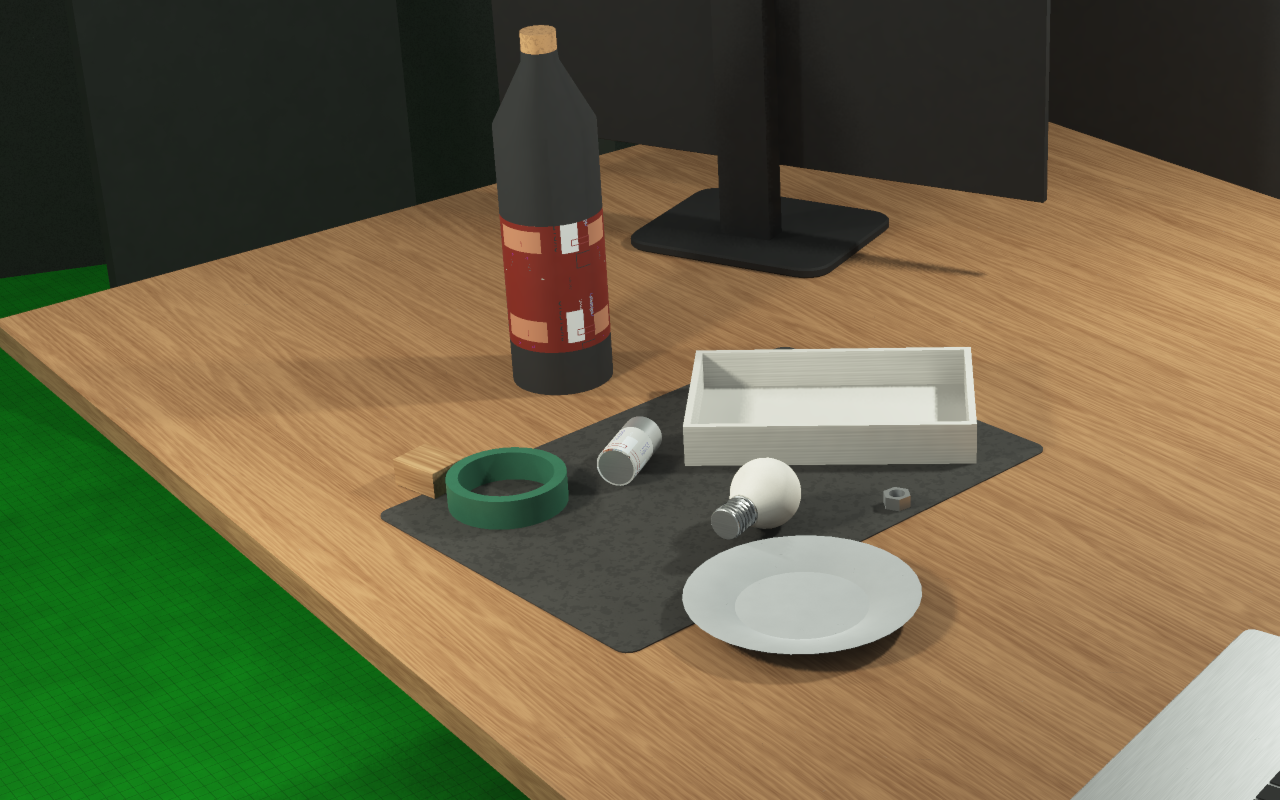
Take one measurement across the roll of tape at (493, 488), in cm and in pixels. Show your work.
Physical size: about 9.3 cm
Opposite edges: (447, 493), (567, 482)
Size in the image = sqrt((567 - 447)^2 + (493 - 482)^2) = 121 px
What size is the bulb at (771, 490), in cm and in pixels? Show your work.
Physical size: about 6.3 cm
Opposite edges: (722, 505), (799, 483)
Size in the image = sqrt((799 - 722)^2 + (505 - 483)^2) = 80 px
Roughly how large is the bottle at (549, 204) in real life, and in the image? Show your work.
Physical size: about 31.8 cm
Opposite edges: (537, 25), (563, 394)
Size in the image = sqrt((563 - 537)^2 + (394 - 25)^2) = 370 px
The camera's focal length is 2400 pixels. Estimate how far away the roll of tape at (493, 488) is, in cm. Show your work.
Distance = focal length * physical size / size in the image = 2400 * 9.3 / 121 = 184.5 cm
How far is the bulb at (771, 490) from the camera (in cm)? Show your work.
Distance = focal length * physical size / size in the image = 2400 * 6.3 / 80 = 189.0 cm
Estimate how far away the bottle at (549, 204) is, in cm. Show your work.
Distance = focal length * physical size / size in the image = 2400 * 31.8 / 370 = 206.3 cm
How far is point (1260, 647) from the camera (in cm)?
161.2
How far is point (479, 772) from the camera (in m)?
2.811
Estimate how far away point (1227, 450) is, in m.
1.905
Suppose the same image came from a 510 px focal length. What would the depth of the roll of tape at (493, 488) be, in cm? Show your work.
Distance = focal length * physical size / size in the image = 510 * 9.3 / 121 = 39.2 cm
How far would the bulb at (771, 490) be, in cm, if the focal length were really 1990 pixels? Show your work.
Distance = focal length * physical size / size in the image = 1990 * 6.3 / 80 = 156.7 cm
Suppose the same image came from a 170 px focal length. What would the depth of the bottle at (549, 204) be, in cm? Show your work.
Distance = focal length * physical size / size in the image = 170 * 31.8 / 370 = 14.6 cm
